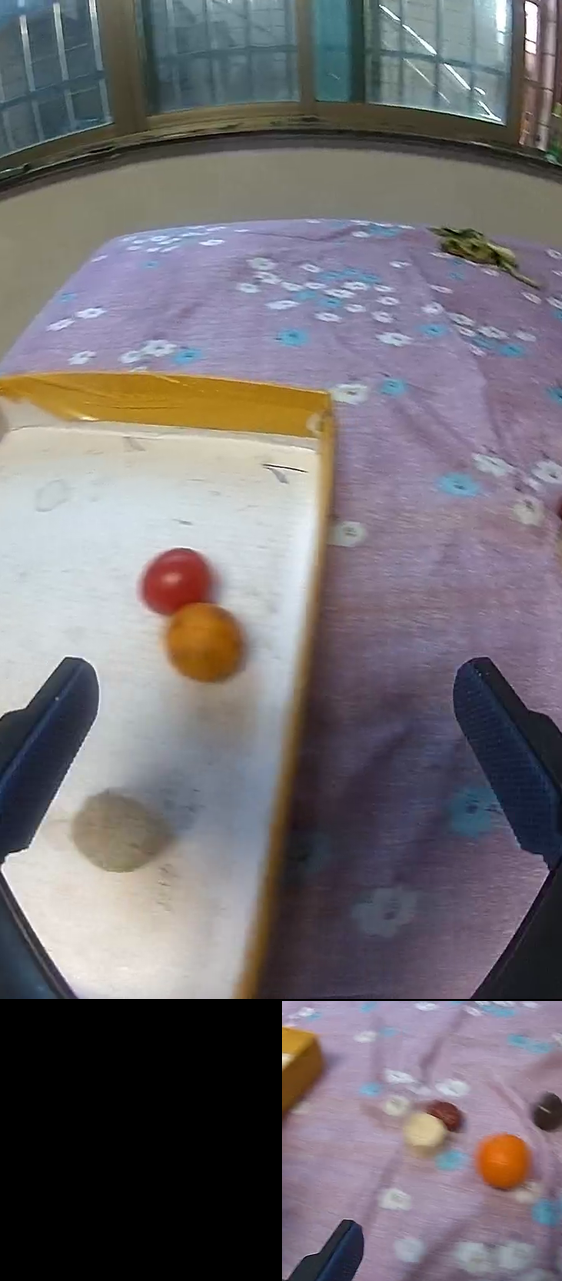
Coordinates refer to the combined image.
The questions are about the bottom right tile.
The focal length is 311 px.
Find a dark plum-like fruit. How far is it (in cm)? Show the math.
Position in the image: (548, 1111)
Endpoints: (537, 1100), (561, 1127)
Size in the image = sqrt((561 - 537)^2 + (1127 - 1100)^2) = 36 px
Physical size: about 2.6 cm
Distance = focal length * physical size / size in the image = 311 * 2.6 / 36 = 22.5 cm
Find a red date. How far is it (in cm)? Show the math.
Position in the image: (445, 1114)
Endpoints: (432, 1101), (462, 1127)
Size in the image = sqrt((462 - 432)^2 + (1127 - 1101)^2) = 40 px
Physical size: about 3.1 cm
Distance = focal length * physical size / size in the image = 311 * 3.1 / 40 = 24.1 cm
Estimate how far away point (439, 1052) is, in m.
0.290
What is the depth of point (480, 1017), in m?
0.337
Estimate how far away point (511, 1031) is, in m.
0.314
